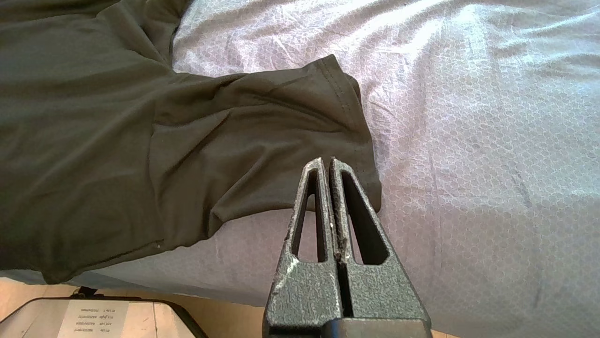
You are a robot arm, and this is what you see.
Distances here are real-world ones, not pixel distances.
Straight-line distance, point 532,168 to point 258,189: 24cm.
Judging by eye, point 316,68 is 26cm from the camera.
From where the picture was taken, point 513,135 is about 28cm away.
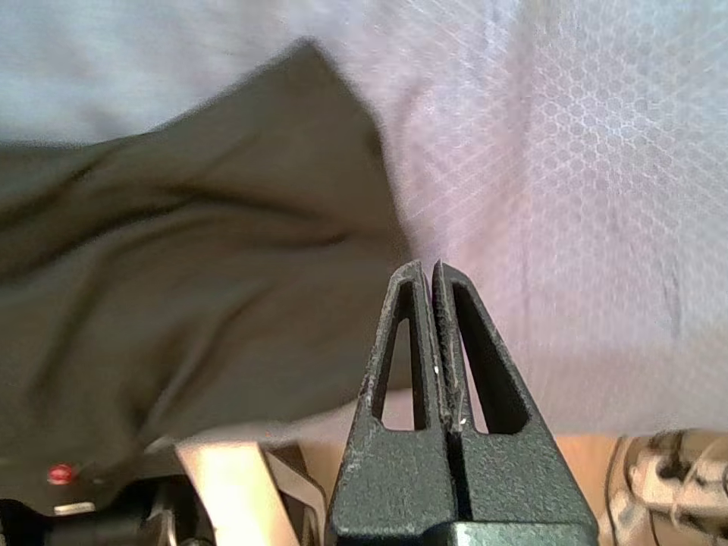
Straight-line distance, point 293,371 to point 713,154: 23cm.
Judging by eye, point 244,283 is 23cm from the camera.
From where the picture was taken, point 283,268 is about 24cm away.
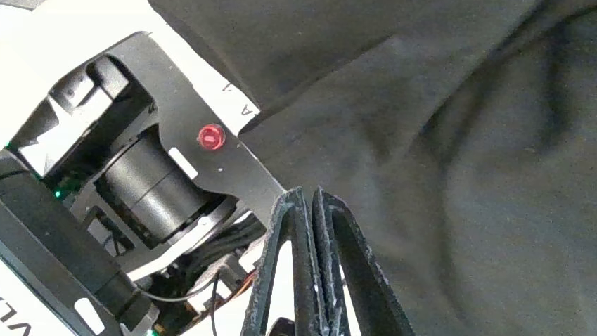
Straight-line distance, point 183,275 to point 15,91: 32cm.
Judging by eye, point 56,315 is 22cm from the camera.
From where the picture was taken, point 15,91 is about 51cm away.
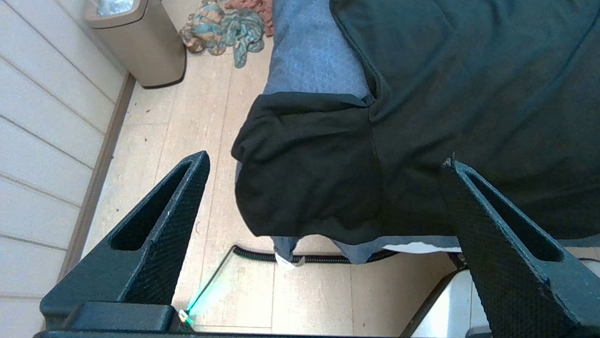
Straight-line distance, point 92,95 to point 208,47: 46cm.
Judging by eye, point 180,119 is 109cm from the camera.
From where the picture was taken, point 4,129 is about 76cm away.
